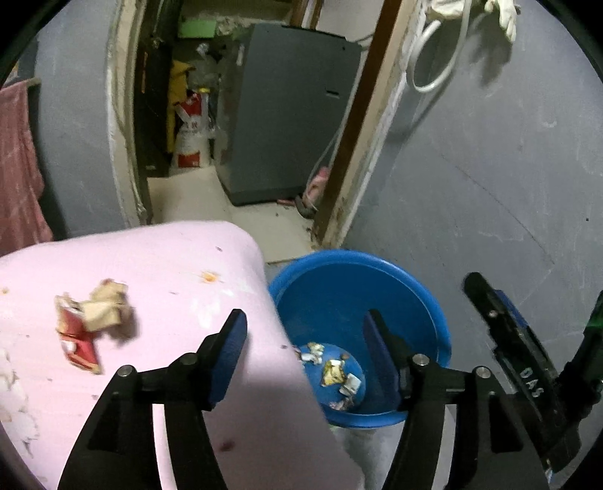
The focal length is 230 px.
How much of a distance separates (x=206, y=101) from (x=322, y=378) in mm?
1484

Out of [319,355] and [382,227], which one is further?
[382,227]

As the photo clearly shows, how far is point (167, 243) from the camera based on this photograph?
0.621 feet

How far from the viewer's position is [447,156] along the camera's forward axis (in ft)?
1.72

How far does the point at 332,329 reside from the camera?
0.48 meters

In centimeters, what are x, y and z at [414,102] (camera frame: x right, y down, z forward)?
(35.2, -47.6, 55.2)

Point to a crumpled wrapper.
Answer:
(89,320)

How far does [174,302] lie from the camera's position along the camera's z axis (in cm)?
14.8

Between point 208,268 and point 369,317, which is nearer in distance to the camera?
point 369,317

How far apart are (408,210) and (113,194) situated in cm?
88.3

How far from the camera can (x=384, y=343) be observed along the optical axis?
3.44 inches

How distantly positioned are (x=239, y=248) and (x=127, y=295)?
0.11 metres

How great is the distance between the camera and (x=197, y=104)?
1.04 meters

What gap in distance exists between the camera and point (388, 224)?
0.80 m

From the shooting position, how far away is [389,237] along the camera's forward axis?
805 millimetres

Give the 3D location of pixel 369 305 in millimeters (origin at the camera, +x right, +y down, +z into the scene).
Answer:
(123, 97, 411)

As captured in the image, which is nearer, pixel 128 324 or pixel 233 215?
pixel 128 324

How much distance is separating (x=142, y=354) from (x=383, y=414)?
23.5cm
